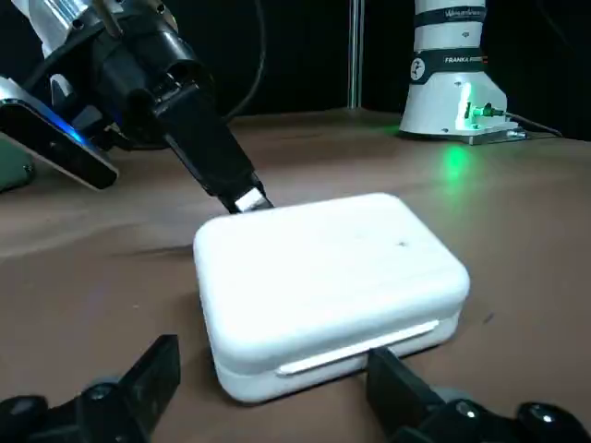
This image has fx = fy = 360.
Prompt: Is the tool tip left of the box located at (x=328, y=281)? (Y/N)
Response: Y

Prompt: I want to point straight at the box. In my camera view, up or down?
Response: up

